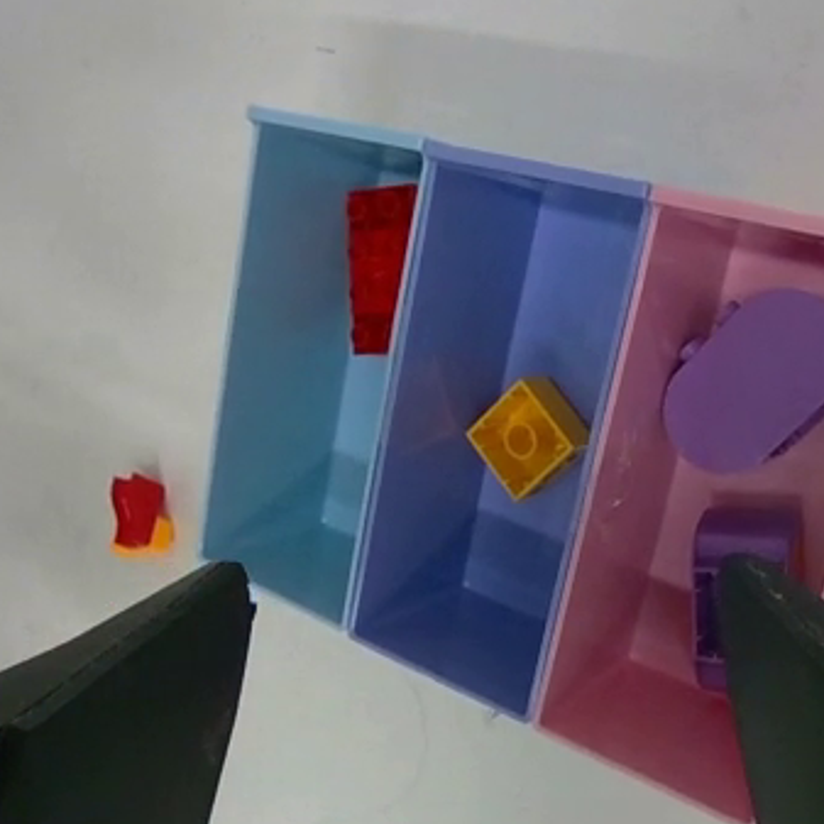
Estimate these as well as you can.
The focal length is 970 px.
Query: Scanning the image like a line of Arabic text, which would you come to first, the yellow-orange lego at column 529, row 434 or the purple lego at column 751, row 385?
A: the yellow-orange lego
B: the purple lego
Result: B: the purple lego
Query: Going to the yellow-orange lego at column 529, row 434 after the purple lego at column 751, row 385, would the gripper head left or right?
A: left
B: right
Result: A: left
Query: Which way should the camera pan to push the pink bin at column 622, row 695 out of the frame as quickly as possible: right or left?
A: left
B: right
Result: A: left
